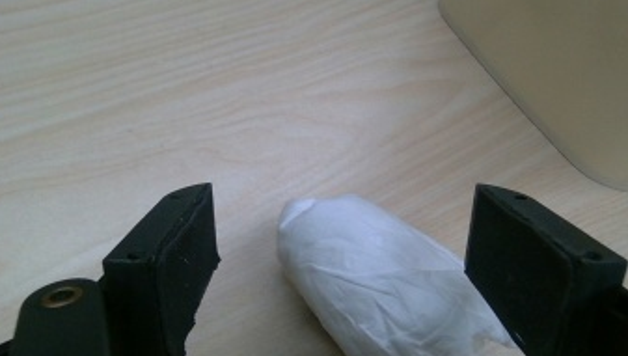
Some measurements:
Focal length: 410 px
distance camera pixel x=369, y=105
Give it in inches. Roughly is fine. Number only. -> 7
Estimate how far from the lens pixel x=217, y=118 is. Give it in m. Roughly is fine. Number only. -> 0.18
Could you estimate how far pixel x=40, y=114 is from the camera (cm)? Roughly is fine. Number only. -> 17
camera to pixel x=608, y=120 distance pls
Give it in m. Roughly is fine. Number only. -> 0.16
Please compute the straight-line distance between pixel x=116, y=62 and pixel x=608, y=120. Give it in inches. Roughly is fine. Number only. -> 8
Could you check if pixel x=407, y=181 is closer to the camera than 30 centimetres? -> yes
